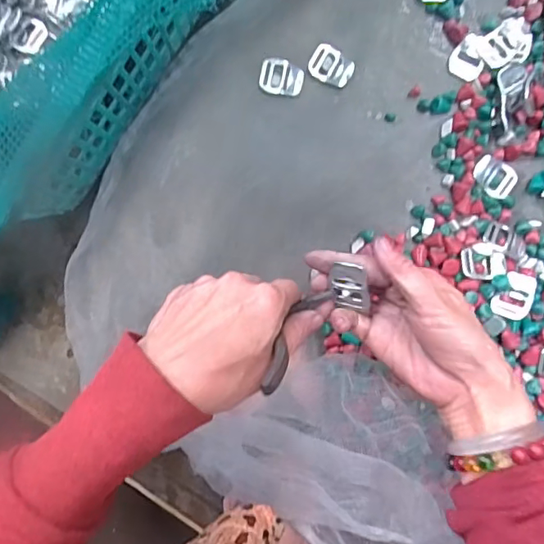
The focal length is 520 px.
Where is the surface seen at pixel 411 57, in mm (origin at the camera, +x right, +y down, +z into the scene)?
(126, -194, 466)

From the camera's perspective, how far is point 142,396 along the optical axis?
25.2 centimetres

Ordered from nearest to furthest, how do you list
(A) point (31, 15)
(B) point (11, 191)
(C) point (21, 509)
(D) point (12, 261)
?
(C) point (21, 509) → (B) point (11, 191) → (A) point (31, 15) → (D) point (12, 261)

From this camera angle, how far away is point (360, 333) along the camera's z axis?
0.362m

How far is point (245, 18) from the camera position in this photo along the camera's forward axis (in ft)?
1.469

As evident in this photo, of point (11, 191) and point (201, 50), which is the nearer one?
point (11, 191)

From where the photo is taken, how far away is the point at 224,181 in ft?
1.532

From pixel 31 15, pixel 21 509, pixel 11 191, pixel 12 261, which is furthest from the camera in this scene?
pixel 12 261

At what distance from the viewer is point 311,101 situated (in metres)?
0.469

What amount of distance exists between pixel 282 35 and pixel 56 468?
0.391 meters

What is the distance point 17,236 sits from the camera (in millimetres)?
473

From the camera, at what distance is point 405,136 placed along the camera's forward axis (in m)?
0.464

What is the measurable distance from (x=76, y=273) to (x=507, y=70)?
41.1 centimetres

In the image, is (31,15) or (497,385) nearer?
(497,385)

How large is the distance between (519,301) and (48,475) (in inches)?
14.84

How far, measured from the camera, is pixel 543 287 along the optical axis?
1.468 feet

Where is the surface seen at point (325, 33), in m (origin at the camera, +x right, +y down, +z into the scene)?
(0.048, -0.215, 0.465)

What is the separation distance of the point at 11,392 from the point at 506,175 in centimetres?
50.4

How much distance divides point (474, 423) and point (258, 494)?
161mm

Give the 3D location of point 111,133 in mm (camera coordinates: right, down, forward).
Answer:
(-133, -115, 426)

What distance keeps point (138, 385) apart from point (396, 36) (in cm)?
38.7

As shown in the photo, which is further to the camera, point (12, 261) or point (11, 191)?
point (12, 261)

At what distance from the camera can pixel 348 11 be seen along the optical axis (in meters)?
0.464
